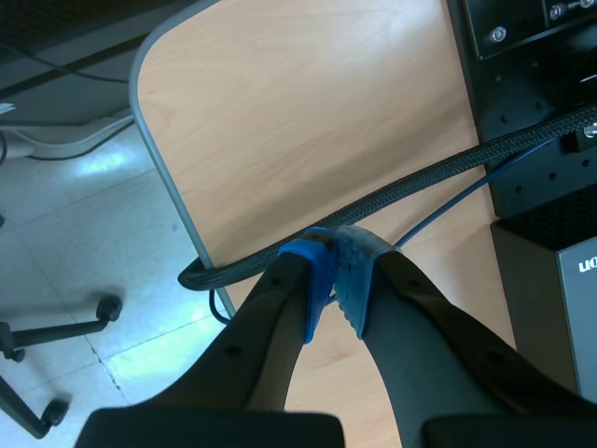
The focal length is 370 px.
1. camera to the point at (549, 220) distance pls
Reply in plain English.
Its depth is about 10.9 inches.
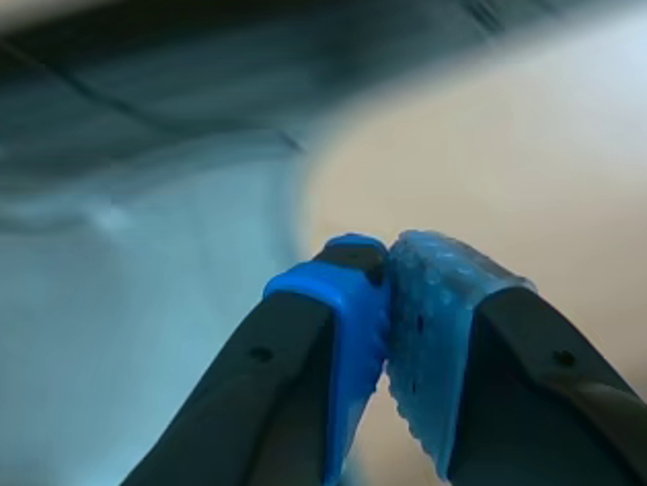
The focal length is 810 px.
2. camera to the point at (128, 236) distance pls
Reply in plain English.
Its depth is about 40.7 inches.
